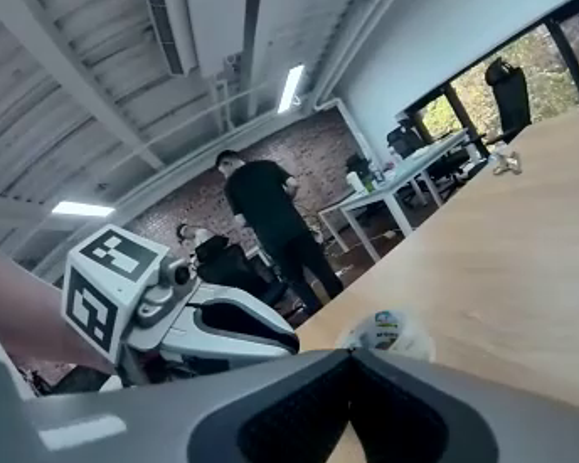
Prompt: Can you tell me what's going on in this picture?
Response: A tilted view from a gripper at a wooden table shows another gripper with black-and-white square markers, with a person in dark clothes standing in an office behind it.

Prompt: Along the viewing direction, how far away is point (135,86)? Answer in feet.
Response: Roughly 8 ft.

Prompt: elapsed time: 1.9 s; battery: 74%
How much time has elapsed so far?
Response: The elapsed time is 1.9 seconds.

Prompt: Range to point (138,101)? Answer in feet.
Response: Roughly 9 ft.

Prompt: The tape at (389,334) is less than 0.59 ft from camera, true? (yes/no)
Response: No.

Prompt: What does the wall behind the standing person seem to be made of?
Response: Brick

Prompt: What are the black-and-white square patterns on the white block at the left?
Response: Fiducial markers

